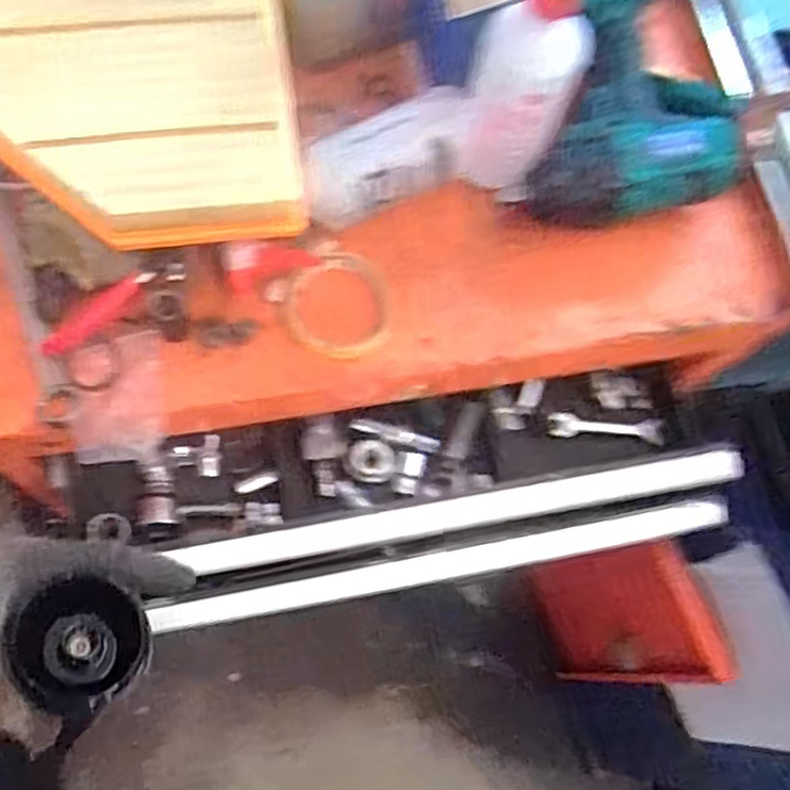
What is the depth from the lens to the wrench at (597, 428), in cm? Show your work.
Edge pixels: (544, 423), (662, 433)
True size across the view ≈ 11.4 cm
Size in pixels = √((662 - 544)² + (433 - 423)²) = 118 px
Focal length ≈ 730 px
Distance = focal length · true size / size in pixels = 730 · 11.4 / 118 = 70.5 cm
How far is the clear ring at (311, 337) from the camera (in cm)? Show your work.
Edge pixels: (335, 249), (335, 360)
True size across the view ≈ 9.0 cm
Size in pixels = 360 - 249 = 111 px
Distance = focal length · true size / size in pixels = 730 · 9.0 / 111 = 59.2 cm
